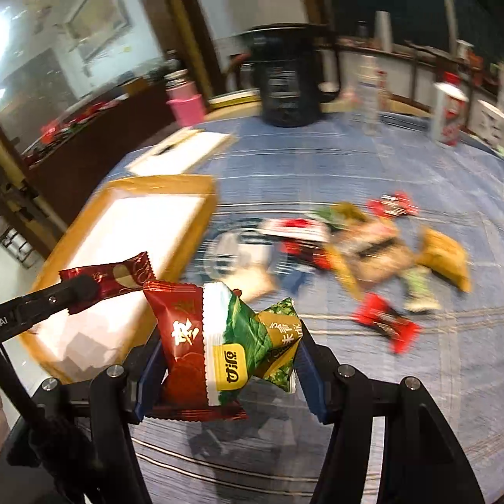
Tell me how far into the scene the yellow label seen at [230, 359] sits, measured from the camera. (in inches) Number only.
3
